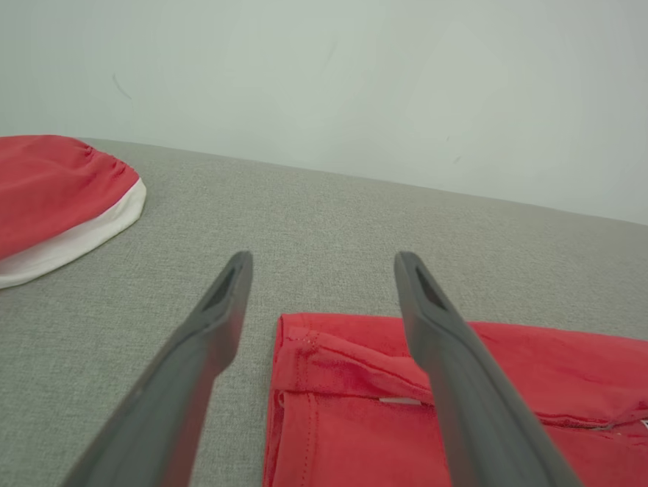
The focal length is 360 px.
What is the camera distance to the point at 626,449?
0.207 m

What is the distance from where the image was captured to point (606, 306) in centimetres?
32.1

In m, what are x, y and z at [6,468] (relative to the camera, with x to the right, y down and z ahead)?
(-0.136, 0.097, 0.150)

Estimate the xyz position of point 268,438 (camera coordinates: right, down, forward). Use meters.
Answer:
(-0.027, 0.094, 0.179)

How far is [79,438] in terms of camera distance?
0.536ft

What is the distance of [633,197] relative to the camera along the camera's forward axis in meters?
0.708

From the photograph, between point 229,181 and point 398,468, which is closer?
point 398,468

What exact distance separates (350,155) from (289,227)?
1.102ft

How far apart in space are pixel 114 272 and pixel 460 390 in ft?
0.774

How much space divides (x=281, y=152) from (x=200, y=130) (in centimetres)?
13.3

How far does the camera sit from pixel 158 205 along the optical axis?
12.04 inches

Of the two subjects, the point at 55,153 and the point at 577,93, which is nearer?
the point at 55,153

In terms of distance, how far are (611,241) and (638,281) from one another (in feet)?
0.314

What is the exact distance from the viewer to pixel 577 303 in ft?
1.027

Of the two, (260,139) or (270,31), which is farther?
(260,139)

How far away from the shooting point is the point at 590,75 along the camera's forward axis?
1.849ft

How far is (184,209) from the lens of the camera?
0.307 meters
